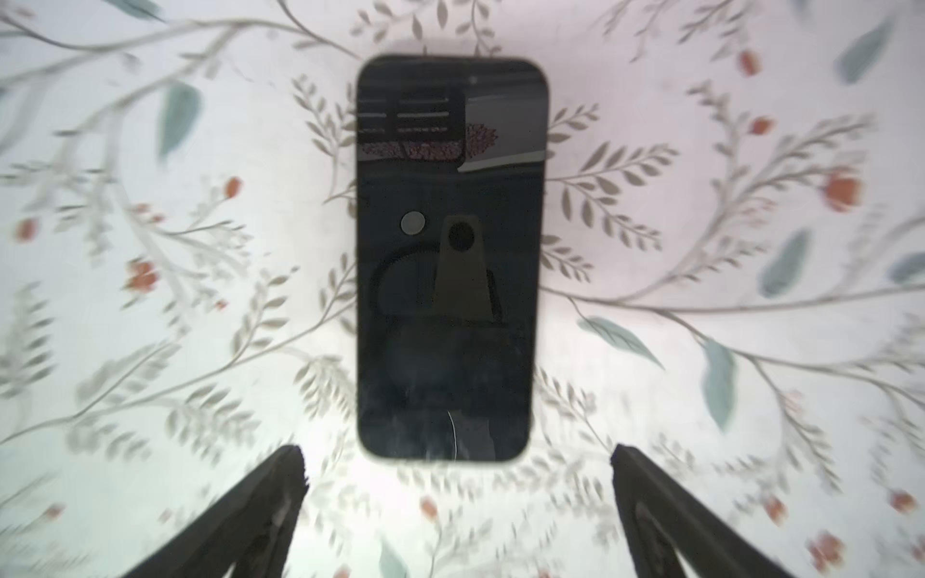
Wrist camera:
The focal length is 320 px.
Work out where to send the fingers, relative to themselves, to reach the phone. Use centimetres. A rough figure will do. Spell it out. Left by zero centimetres, up by four centimetres, forward by six centimetres
